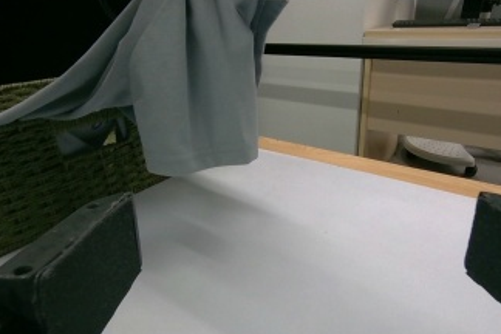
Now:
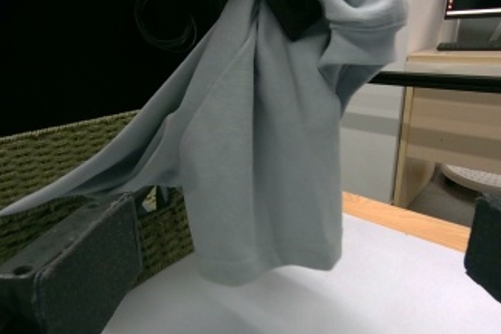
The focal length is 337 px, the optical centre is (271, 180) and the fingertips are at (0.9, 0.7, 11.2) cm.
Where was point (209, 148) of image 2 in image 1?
[151, 64]
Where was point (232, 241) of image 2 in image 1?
[171, 139]
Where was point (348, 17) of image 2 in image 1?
out of view
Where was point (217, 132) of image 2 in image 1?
[157, 52]
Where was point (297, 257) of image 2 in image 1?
[225, 158]
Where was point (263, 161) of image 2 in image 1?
[197, 82]
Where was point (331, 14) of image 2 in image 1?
out of view
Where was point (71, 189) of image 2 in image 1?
[36, 109]
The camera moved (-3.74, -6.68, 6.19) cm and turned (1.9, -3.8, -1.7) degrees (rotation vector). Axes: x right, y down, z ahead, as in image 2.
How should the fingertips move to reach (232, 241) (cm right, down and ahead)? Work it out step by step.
In image 1: (171, 139)
Lens distortion: small
With the camera's turn undone = (171, 139) rotated by (-1.9, 3.8, 1.7) degrees = (196, 148)
Parallax in y = 148 - 241 = -93 px
Pixels from centre = 148 - 180 = -32 px
Depth = (focal length * move down - pixels from centre * move ahead) / parallax = (337 * (-6.68) - (-32) * 6.19) / (-93) = (-2251.16 - (-198.08)) / (-93) = -2053.08 / (-93) = 22.1 cm
Right of the camera = (x - centre x) * depth / focal length = (232 - 271) * 22.1 / 337 = -2.6 cm
Down from the camera = (y - centre y) * depth / focal length = (241 - 180) * 22.1 / 337 = 4.0 cm
From the fingertips = (right, down, depth) - fingertips = (-2.6, 4.0, 22.1) - (0.9, 0.7, 11.2) = (-3.5, 3.3, 10.9) cm
Between the fingers? no
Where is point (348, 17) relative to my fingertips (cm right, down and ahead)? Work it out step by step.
In image 1: out of view, so can't triangulate
Estimated depth: about 15.7 cm
Right of the camera = (x - centre x) * depth / focal length = (348 - 271) * 15.7 / 337 = 3.6 cm
Down from the camera = (y - centre y) * depth / focal length = (17 - 180) * 15.7 / 337 = -7.6 cm
From the fingertips = (right, down, depth) - fingertips = (3.6, -7.6, 15.7) - (0.9, 0.7, 11.2) = (2.7, -8.3, 4.5) cm
Between the fingers? no
